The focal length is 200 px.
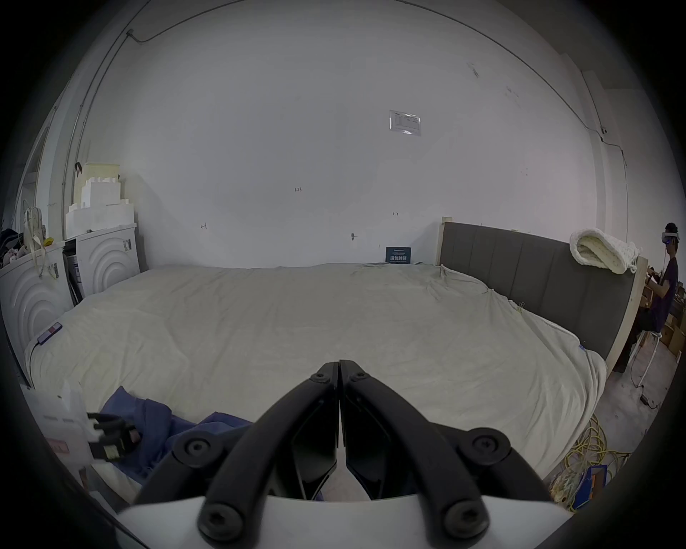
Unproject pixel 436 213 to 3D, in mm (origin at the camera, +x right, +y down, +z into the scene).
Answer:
(636, -420, 1261)

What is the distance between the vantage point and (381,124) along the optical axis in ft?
3.464

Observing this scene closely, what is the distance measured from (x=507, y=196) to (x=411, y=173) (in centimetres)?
96.6

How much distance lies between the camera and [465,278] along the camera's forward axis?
34.30 inches

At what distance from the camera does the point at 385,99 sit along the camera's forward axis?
99.7 centimetres

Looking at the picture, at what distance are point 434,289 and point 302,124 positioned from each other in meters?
1.193

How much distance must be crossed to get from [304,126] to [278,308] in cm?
108.9

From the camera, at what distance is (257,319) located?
0.572 metres

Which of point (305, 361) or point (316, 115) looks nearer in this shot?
point (305, 361)

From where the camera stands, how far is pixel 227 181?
1.059 metres

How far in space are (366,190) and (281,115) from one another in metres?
0.734

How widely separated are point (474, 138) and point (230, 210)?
1833 mm

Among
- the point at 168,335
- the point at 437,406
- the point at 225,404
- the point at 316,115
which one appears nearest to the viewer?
the point at 225,404

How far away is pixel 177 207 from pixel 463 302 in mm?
1743

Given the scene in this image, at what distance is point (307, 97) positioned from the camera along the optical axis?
3.120ft

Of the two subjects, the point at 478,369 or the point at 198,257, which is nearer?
the point at 478,369

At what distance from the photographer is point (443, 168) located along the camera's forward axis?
117.5 centimetres

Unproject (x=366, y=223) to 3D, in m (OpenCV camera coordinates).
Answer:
(0.146, -0.322, 1.236)

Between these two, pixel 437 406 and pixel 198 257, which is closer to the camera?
pixel 437 406

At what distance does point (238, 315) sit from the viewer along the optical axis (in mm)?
581

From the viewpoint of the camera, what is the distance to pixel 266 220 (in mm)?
1162

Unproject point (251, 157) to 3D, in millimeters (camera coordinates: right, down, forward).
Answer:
(-567, -726, 1036)

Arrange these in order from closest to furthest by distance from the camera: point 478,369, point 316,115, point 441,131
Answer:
1. point 478,369
2. point 316,115
3. point 441,131
